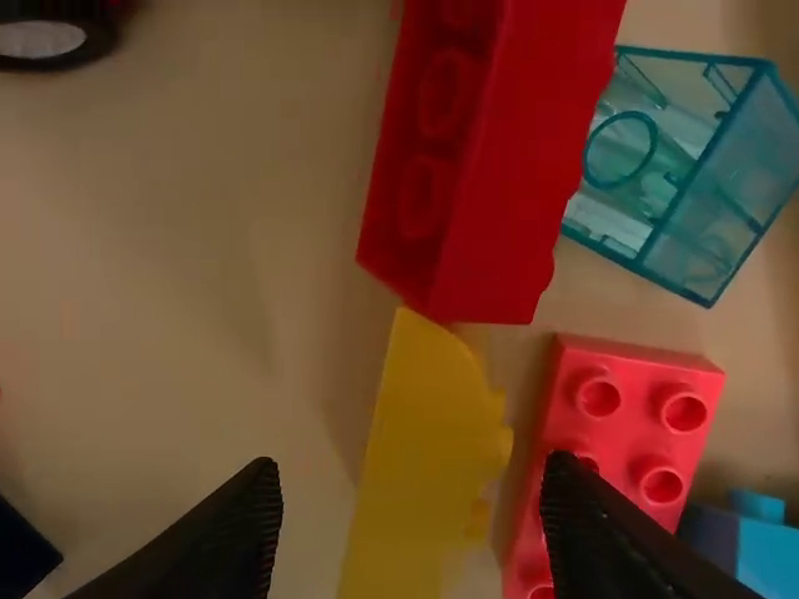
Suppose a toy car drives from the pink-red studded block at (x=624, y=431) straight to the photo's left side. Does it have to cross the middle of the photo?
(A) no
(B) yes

(B)

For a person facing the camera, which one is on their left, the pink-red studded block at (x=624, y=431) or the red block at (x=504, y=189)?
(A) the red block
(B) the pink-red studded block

(B)

